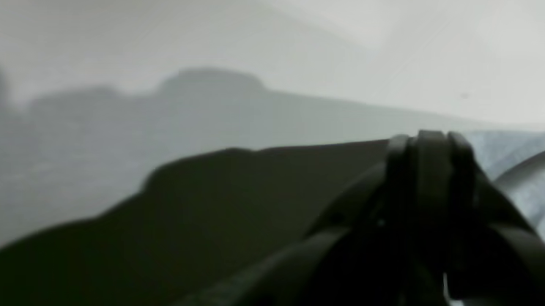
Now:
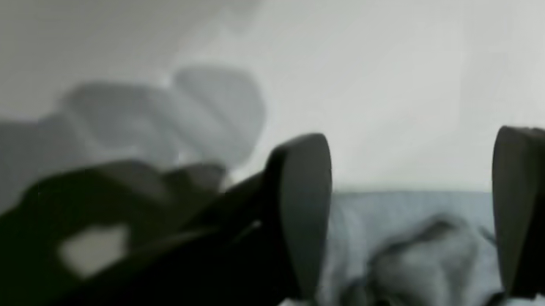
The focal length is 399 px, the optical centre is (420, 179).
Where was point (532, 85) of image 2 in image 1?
[493, 47]
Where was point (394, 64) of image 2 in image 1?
[230, 94]
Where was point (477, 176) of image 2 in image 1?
hidden
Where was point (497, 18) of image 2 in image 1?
out of view
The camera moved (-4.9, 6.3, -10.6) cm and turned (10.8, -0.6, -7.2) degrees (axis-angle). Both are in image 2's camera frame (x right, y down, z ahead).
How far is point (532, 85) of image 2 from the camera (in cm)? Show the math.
In image 1: (493, 47)
Lens distortion: small
Corrected for the turn = (493, 47) rotated by (-10.8, 0.6, 7.2) degrees = (505, 136)
Disparity in y = 136 - 85 = 51 px
Pixels from centre = 136 - 179 = -43 px
Depth = (focal length * move down - pixels from centre * move ahead) / disparity = (399 * 6.3 - (-43) * (-10.6)) / 51 = (2513.7 - 455.8) / 51 = 2057.9 / 51 = 40.4 cm
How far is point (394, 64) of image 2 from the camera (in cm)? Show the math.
In image 1: (230, 94)
Lens distortion: small
Corrected for the turn = (230, 94) rotated by (-10.8, 0.6, 7.2) degrees = (247, 149)
Disparity in x = 247 - 394 = -147 px
Pixels from centre = 247 - 420 = -173 px
Depth = (focal length * move right - pixels from centre * move ahead) / disparity = (399 * (-4.9) - (-173) * (-10.6)) / (-147) = (-1955.1 - 1833.8) / (-147) = -3788.9 / (-147) = 25.8 cm
